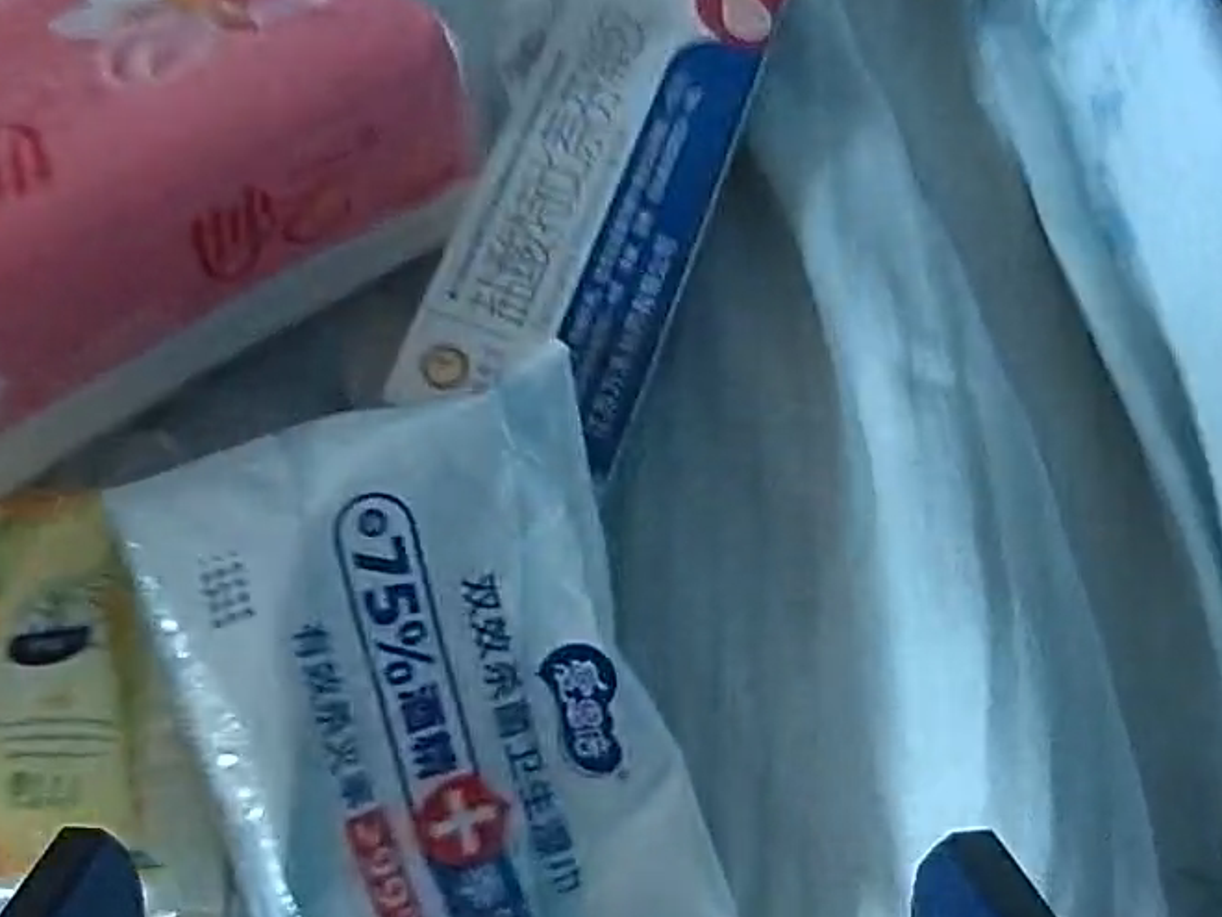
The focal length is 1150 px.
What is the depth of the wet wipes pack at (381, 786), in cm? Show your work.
True size ≈ 5.6 cm
Edge pixels: (228, 837), (649, 700)
Apparent size = sqrt((649 - 228)^2 + (837 - 700)^2) = 443 px
Depth = focal length * true size / apparent size = 1150 * 5.6 / 443 = 14.5 cm
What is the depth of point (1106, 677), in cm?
16.1
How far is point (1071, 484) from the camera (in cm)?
17.6
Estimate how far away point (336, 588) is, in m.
0.14
